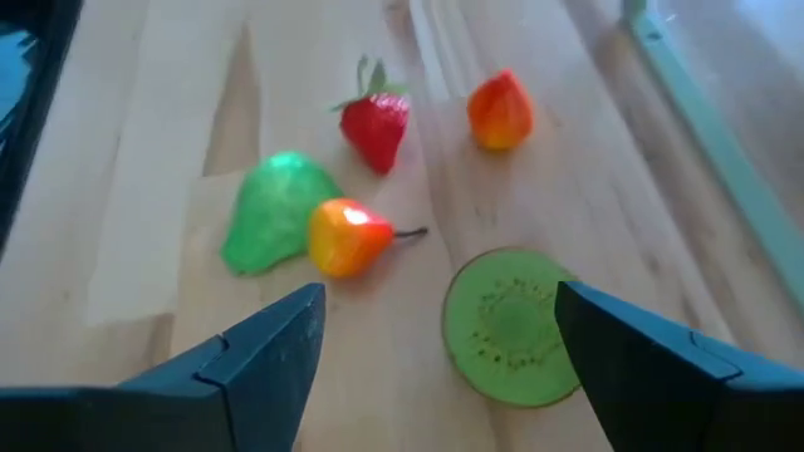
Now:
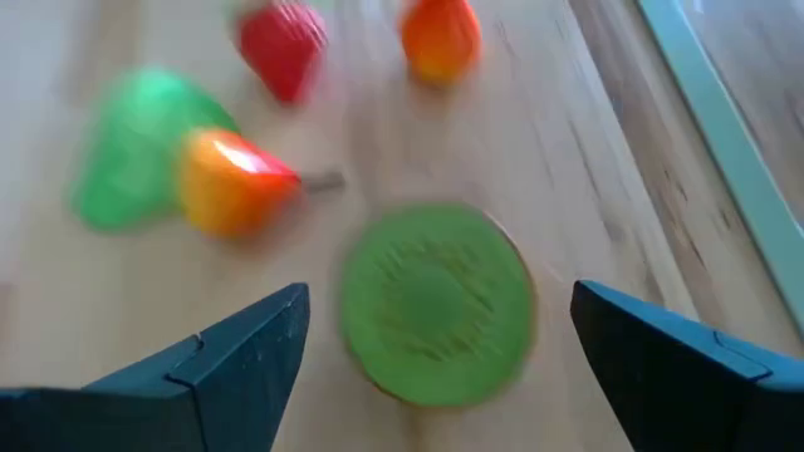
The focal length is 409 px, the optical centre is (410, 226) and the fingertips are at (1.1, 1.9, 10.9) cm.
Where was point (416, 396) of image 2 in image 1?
[501, 396]
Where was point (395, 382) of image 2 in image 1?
[488, 384]
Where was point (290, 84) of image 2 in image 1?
[385, 158]
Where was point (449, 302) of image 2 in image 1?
[527, 323]
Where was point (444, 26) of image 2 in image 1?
[505, 110]
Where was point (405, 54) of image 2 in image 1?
[474, 132]
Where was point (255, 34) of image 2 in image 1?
[361, 122]
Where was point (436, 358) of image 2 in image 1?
[517, 366]
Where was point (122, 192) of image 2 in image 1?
[261, 243]
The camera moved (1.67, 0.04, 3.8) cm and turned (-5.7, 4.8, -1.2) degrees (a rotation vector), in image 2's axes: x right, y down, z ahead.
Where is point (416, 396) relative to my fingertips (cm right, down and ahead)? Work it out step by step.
In image 1: (501, 396)
Lens distortion: small
With the camera's turn undone = (501, 396) rotated by (5.7, -4.8, 1.2) degrees = (460, 349)
Disparity in y = 349 - 396 = -47 px
Pixels from centre = 349 - 226 = 123 px
Depth = (focal length * move down - pixels from centre * move ahead) / disparity = (409 * 0.04 - 123 * 3.8) / (-47) = (16.36 - 467.4) / (-47) = -451.04 / (-47) = 9.6 cm
Right of the camera = (x - centre x) * depth / focal length = (416 - 410) * 9.6 / 409 = 0.1 cm
Down from the camera = (y - centre y) * depth / focal length = (396 - 226) * 9.6 / 409 = 4.0 cm
From the fingertips = (right, down, depth) - fingertips = (0.1, 4.0, 9.6) - (1.1, 1.9, 10.9) = (-1.0, 2.1, -1.3) cm
Between the fingers? maybe
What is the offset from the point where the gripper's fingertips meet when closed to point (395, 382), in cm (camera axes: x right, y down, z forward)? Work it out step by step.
In image 1: (488, 384)
Lens distortion: small
With the camera's turn undone = (488, 384) rotated by (5.7, -4.8, 1.2) degrees = (448, 338)
Disparity in x = 448 - 395 = 53 px
Pixels from centre = 448 - 410 = 38 px
Depth = (focal length * move right - pixels from centre * move ahead) / disparity = (409 * 1.67 - 38 * 3.8) / 53 = (683.03 - 144.4) / 53 = 538.63 / 53 = 10.2 cm
Right of the camera = (x - centre x) * depth / focal length = (395 - 410) * 10.2 / 409 = -0.4 cm
Down from the camera = (y - centre y) * depth / focal length = (382 - 226) * 10.2 / 409 = 3.9 cm
From the fingertips = (right, down, depth) - fingertips = (-0.4, 3.9, 10.2) - (1.1, 1.9, 10.9) = (-1.5, 2.0, -0.7) cm
Between the fingers? maybe
